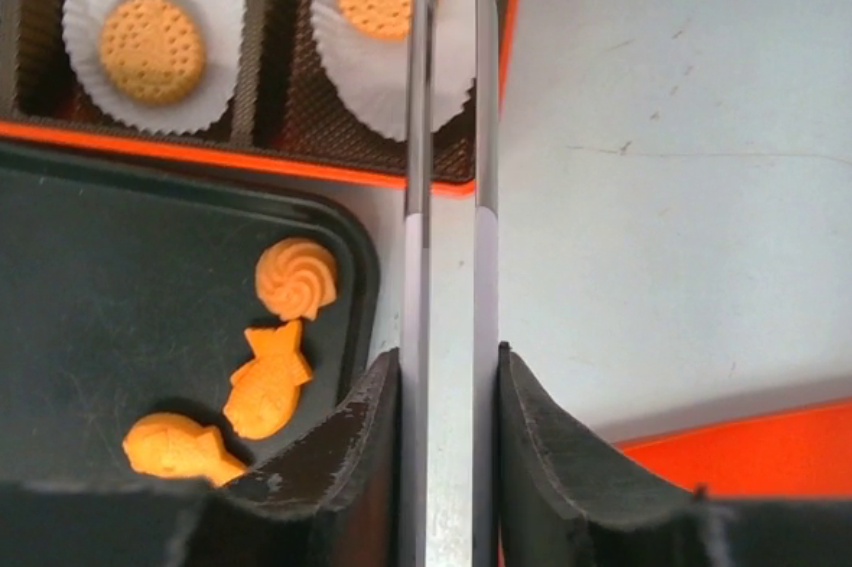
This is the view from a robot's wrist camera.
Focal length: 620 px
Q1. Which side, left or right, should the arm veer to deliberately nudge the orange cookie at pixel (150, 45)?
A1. left

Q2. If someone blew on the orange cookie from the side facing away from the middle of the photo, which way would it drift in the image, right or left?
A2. right

